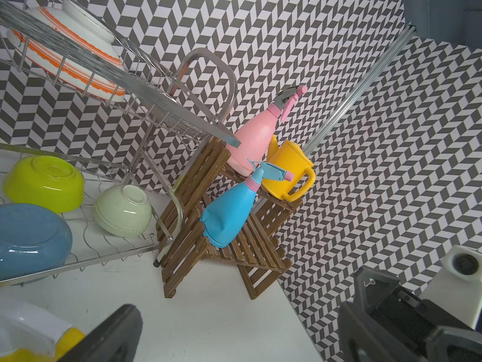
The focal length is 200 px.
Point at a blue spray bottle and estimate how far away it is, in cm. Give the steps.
Position in the image: (224, 216)
Endpoints: (206, 236), (274, 165)
Apparent size = √((274 − 206)² + (236 − 165)²) = 98 px
True size ≈ 18.7 cm
Depth = focal length × true size / apparent size = 200 × 18.7 / 98 = 38.2 cm
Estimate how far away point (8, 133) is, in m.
0.460
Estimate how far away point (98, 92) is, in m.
0.267
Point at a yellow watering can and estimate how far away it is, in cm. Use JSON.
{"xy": [288, 157], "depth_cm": 49.3}
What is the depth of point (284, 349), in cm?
56.6
